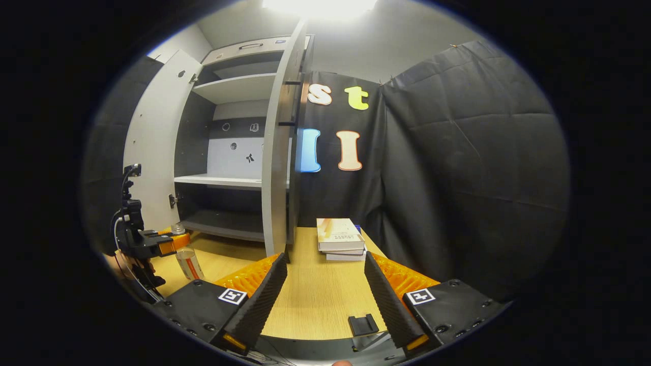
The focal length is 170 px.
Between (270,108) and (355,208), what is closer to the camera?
(270,108)

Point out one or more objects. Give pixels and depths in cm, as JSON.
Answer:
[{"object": "light wooden table", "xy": [315, 300], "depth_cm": 39.3}]

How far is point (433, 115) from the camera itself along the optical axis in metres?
0.676

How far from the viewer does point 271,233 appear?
0.276m

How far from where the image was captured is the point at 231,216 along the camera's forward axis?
0.693 meters

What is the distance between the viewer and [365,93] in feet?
3.661

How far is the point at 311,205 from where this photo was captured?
3.397ft

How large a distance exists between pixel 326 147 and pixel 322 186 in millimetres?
294

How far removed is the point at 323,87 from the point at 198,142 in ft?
3.150

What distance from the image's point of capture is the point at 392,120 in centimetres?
105.2

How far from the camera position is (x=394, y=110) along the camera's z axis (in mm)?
1014

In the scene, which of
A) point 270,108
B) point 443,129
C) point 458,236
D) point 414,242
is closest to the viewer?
point 270,108

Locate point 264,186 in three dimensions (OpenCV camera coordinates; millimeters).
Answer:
(-103, 0, 258)

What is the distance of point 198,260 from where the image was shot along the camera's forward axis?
0.459 metres

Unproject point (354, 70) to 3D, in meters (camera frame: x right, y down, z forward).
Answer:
(0.265, -1.206, 1.100)

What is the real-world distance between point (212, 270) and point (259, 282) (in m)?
0.595

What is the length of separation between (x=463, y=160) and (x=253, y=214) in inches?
41.96

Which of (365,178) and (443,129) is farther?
(365,178)
